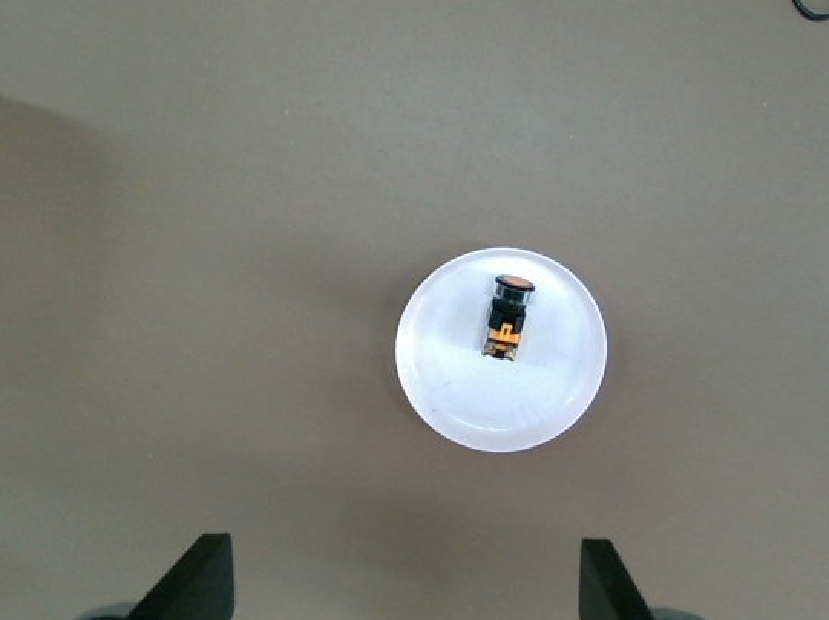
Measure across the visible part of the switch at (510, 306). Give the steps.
Actual span ≈ 7.0 cm
Edges: (499, 359), (516, 278)
Span in pixels = √((516 - 499)² + (359 - 278)²) = 83 px
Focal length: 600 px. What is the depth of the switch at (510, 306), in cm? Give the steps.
Distance = focal length · actual span / span in pixels = 600 · 7.0 / 83 = 50.6 cm
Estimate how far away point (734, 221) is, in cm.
50.3
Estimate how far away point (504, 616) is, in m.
0.586
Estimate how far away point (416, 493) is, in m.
0.560
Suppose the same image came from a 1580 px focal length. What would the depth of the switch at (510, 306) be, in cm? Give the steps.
Distance = focal length · actual span / span in pixels = 1580 · 7.0 / 83 = 133.3 cm
